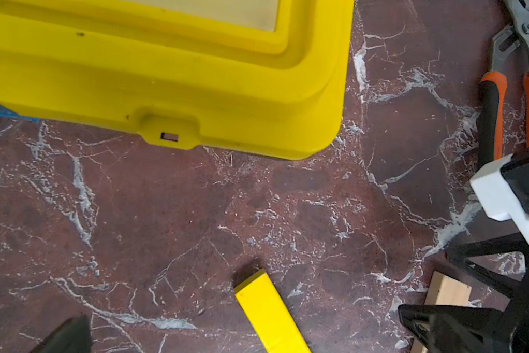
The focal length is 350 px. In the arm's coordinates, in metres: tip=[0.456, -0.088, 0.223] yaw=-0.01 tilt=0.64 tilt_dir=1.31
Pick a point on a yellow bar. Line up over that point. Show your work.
Yellow bar: pixel (277, 330)
Where the gripper would land: (212, 236)
Error right in the picture ≈ 0.053 m
Error up in the picture ≈ -0.068 m
Picture right, in the arm's axes = (cos(yaw), sin(yaw)) = (cos(-0.01), sin(-0.01)) = (1.000, -0.010)
Picture up, in the arm's axes = (-sin(yaw), cos(yaw)) = (0.010, 1.000)
Move = error right × picture right + error up × picture up = 0.053 × (1.000, -0.010) + (-0.068) × (0.010, 1.000) = (0.052, -0.069) m
Goal = tip + move = (0.456, -0.088) + (0.052, -0.069) = (0.508, -0.157) m
Length of the move = √(0.052² + (-0.069)²) = 0.086 m
Already lined up (within 0.02 m)? 0.086 ≥ 0.02, so no
